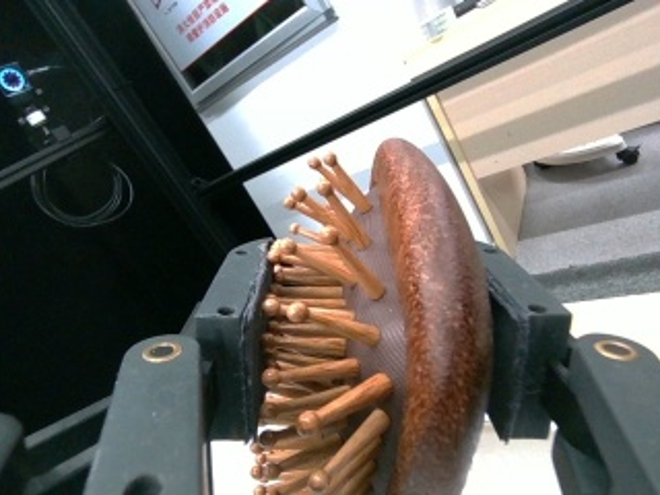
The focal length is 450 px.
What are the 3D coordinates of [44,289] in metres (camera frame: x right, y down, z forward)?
(-0.783, 0.116, 1.211)

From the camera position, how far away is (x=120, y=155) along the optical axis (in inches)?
53.85

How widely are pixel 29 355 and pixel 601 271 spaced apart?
5.098ft

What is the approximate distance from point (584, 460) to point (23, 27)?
1533 millimetres

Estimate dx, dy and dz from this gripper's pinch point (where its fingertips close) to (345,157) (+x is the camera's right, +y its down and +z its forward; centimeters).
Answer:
(4.2, -29.7, 134.3)

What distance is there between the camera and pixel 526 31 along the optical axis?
0.809m

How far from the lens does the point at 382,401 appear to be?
0.081 metres

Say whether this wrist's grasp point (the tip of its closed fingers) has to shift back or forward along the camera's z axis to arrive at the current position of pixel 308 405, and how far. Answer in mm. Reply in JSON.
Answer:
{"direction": "back", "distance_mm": 26}

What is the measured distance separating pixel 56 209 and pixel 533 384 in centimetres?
143.9

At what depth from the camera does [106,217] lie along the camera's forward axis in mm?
1338

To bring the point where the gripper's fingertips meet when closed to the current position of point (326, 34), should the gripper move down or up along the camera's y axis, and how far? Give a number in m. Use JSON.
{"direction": "up", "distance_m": 0.595}

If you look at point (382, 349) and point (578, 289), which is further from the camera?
point (578, 289)

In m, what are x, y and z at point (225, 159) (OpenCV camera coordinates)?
(-0.336, -0.283, 1.441)

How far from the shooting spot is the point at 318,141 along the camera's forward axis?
1095 millimetres

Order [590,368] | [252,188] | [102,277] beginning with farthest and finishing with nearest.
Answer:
[252,188], [102,277], [590,368]

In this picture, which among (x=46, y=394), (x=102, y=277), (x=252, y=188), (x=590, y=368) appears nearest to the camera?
(x=590, y=368)

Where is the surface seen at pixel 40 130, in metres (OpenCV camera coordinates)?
(-0.789, -0.317, 1.202)

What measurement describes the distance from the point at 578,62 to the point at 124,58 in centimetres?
123.7

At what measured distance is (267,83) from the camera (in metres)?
1.386

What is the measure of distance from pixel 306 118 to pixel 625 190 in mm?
1060

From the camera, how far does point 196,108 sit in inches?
60.59

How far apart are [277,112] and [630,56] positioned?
948 mm

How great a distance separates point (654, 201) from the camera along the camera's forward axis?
1.342 metres

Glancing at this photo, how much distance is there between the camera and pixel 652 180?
142.6 cm

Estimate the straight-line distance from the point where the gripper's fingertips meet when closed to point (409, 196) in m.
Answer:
0.032

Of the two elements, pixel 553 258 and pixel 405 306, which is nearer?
pixel 405 306

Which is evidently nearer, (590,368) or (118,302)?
(590,368)
